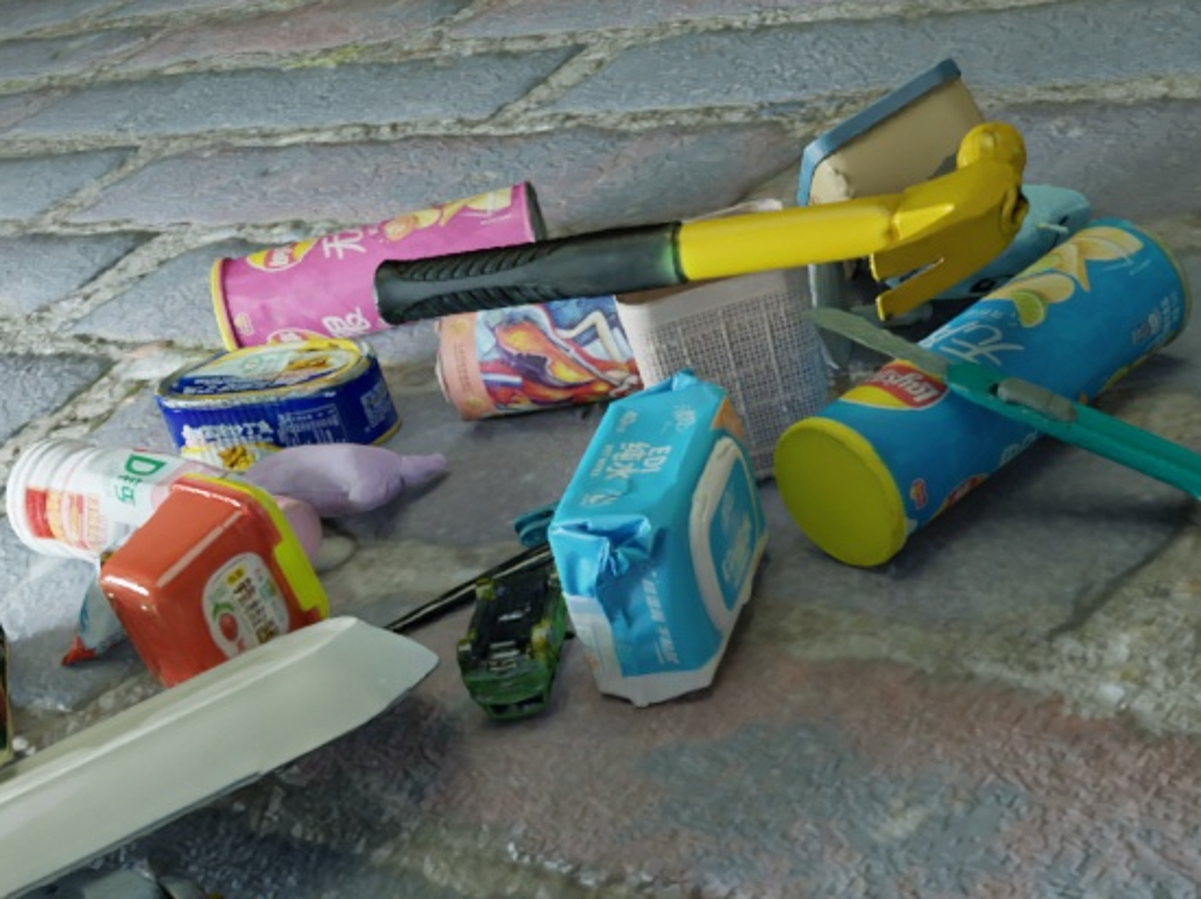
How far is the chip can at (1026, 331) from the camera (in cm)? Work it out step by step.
Opposite edges: (796, 524), (1160, 244)
Actual size across the view ≈ 20.8 cm
Size in pixels = sqrt((1160 - 796)^2 + (524 - 244)^2) = 459 px
Focal length ≈ 2000 px
Distance from the camera = focal length * actual size / size in pixels = 2000 * 20.8 / 459 = 90.6 cm
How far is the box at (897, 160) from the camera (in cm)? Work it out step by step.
Opposite edges: (960, 71), (812, 281)
Actual size across the view ≈ 13.4 cm
Size in pixels = sqrt((960 - 812)^2 + (281 - 71)^2) = 257 px
Distance from the camera = focal length * actual size / size in pixels = 2000 * 13.4 / 257 = 104.3 cm
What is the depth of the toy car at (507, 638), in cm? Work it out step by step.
Opposite edges: (545, 554), (494, 719)
Actual size across the view ≈ 7.6 cm
Size in pixels = sqrt((545 - 494)^2 + (719 - 554)^2) = 173 px
Distance from the camera = focal length * actual size / size in pixels = 2000 * 7.6 / 173 = 87.9 cm
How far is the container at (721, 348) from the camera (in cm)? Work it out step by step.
Opposite edges: (730, 277), (765, 477)
Actual size across the view ≈ 9.9 cm
Size in pixels = sqrt((765 - 730)^2 + (477 - 277)^2) = 203 px
Distance from the camera = focal length * actual size / size in pixels = 2000 * 9.9 / 203 = 97.5 cm
